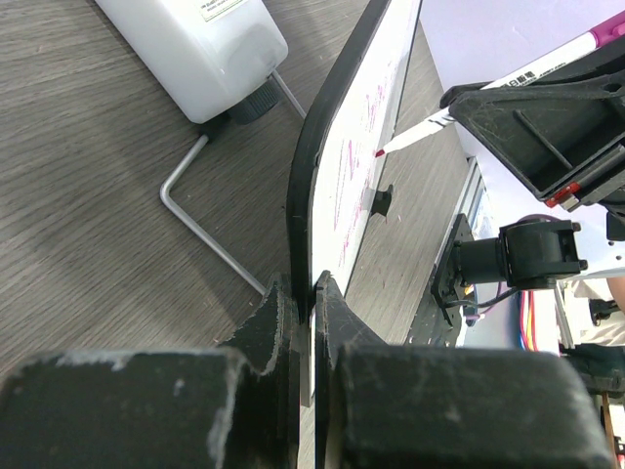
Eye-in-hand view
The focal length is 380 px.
Tell me the distance from the camera to the marker at x=527, y=70.
[1] 210 mm [2] 123 mm [3] 72 mm [4] 360 mm
1
The surface at x=450, y=182 is how far from the camera?
[1] 383 mm [2] 628 mm
2
How far is the surface at x=371, y=160 to the marker at x=527, y=70?
[1] 98 mm [2] 177 mm
1
Estimate the real-world distance between the surface at x=63, y=65 and the surface at x=575, y=271.
[1] 1679 mm [2] 926 mm [3] 511 mm
3
From the surface at x=192, y=63, how far is the surface at x=450, y=182?
[1] 1037 mm [2] 2094 mm [3] 514 mm
3
How far away does the surface at x=151, y=165 sit from the point where this was shot?
[1] 134 mm [2] 210 mm [3] 519 mm [4] 330 mm
2
Tell me the distance between the surface at x=151, y=165 and the surface at x=495, y=114.
[1] 391 mm [2] 194 mm
2
please estimate depth for the surface at x=63, y=65
[1] 183 mm [2] 113 mm
1
